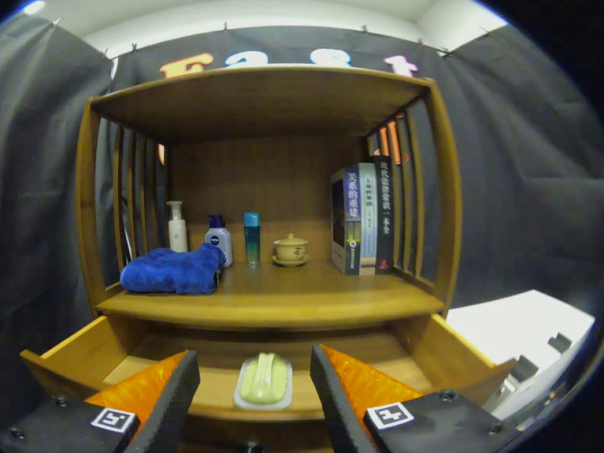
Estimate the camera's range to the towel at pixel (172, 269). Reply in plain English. The camera is separated from the towel at pixel (172, 269) by 0.389 m.
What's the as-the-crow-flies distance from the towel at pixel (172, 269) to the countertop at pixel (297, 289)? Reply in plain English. A string stretched from the towel at pixel (172, 269) to the countertop at pixel (297, 289) would measure 0.223 m.
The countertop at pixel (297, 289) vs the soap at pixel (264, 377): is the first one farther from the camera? yes
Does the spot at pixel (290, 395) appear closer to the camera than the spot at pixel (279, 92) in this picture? yes
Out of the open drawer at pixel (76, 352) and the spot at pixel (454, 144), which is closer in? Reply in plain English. Of the two, the open drawer at pixel (76, 352) and the spot at pixel (454, 144), the one nearest the camera is the open drawer at pixel (76, 352).
